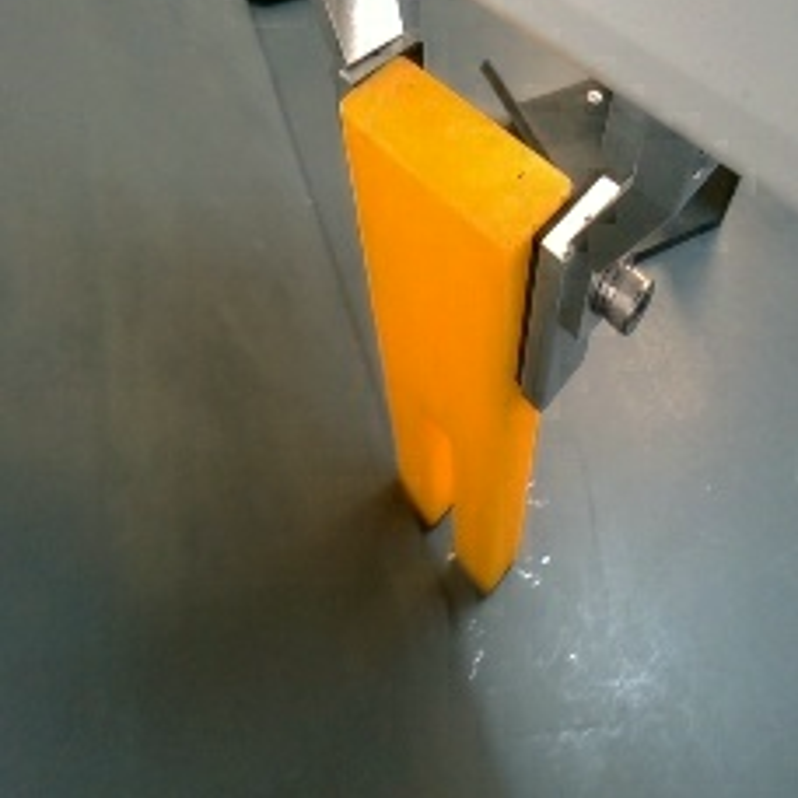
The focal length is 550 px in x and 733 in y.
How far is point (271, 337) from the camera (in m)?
0.228
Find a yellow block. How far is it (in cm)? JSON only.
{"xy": [453, 208], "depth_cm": 11.1}
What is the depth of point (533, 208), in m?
0.109
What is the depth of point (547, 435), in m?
0.264
